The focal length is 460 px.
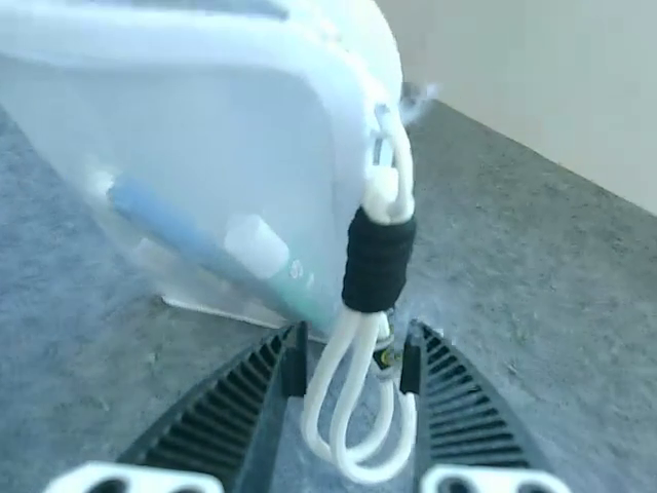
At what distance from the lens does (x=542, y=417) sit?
0.213 metres

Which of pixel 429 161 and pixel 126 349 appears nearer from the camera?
pixel 126 349

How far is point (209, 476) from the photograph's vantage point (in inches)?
3.02

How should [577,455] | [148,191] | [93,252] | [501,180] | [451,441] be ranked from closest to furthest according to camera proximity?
1. [451,441]
2. [148,191]
3. [577,455]
4. [93,252]
5. [501,180]

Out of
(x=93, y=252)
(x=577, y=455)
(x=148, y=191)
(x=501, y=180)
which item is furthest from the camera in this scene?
(x=501, y=180)

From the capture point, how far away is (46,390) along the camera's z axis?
0.202 meters

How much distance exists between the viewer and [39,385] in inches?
8.01

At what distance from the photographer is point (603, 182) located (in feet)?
1.274

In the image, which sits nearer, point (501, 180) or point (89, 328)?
point (89, 328)

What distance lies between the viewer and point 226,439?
8.6 cm

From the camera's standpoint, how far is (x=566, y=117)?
0.398 meters

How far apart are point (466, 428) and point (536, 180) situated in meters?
0.323

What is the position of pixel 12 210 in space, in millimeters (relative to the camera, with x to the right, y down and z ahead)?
(-199, -23, 281)

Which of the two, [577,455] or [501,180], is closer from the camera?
[577,455]

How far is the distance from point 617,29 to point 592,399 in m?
0.281

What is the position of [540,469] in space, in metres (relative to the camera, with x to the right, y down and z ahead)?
(0.033, 0.037, 0.077)

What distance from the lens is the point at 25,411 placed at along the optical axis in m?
0.195

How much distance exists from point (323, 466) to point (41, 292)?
168 millimetres

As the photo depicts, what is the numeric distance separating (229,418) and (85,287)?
191 mm

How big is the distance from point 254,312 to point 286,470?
7.4cm

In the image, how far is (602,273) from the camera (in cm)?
29.1

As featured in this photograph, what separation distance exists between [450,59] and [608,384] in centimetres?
35.3

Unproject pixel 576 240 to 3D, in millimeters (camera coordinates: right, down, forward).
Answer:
(158, -4, 314)
